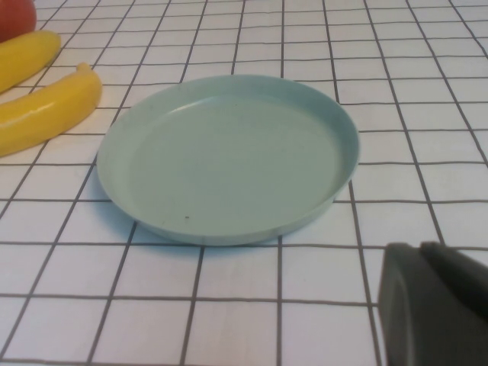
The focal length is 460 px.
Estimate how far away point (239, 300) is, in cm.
27.5
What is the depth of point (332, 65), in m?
0.480
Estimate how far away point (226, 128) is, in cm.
40.0
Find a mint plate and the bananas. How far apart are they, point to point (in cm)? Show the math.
Mint plate: pixel (228, 152), depth ≈ 37.5 cm
Bananas: pixel (46, 106), depth ≈ 39.2 cm
Difference across the image ≈ 15.8 cm
Depth difference = 39.2 − 37.5 = 1.7 cm
Straight-line distance = √(difference across the image² + depth difference²) = √(15.8² + 1.7²) = 15.9 cm
